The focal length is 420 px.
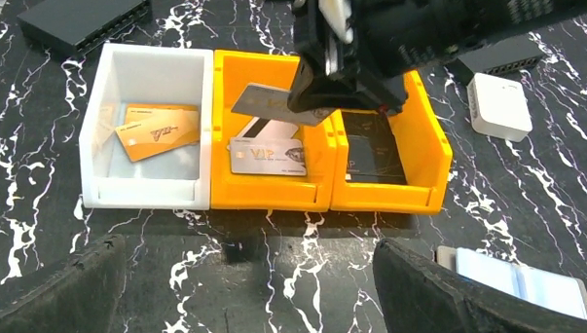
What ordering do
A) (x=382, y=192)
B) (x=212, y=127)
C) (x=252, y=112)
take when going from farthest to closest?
(x=382, y=192), (x=212, y=127), (x=252, y=112)

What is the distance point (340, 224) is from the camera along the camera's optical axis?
17.98 inches

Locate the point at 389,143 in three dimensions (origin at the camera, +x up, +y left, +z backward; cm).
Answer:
(2.7, -11.8, -53.9)

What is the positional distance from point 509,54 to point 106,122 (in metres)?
0.606

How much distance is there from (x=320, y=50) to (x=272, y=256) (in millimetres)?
233

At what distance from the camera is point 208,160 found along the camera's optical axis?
1.296 ft

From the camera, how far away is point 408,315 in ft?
0.392

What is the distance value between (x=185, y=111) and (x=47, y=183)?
0.583ft

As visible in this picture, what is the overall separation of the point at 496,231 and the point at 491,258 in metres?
0.055

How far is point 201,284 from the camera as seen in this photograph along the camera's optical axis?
383mm

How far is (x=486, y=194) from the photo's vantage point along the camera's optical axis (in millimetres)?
525

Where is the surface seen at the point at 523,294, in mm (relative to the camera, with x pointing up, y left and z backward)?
(-129, -229, -433)

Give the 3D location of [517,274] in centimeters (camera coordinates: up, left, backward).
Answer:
(-11.2, -23.1, -44.9)

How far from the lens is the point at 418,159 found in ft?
1.594

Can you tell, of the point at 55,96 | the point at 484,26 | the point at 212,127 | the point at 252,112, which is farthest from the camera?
the point at 55,96

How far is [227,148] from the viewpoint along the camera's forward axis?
0.487 m

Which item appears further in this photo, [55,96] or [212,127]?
[55,96]

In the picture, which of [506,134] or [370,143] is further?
[506,134]

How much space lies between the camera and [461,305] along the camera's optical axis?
0.295 feet

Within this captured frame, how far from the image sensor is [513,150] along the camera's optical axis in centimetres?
58.5

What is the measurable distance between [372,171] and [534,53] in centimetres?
40.2

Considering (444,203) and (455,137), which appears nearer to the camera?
(444,203)

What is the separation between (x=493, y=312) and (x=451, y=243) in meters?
0.412
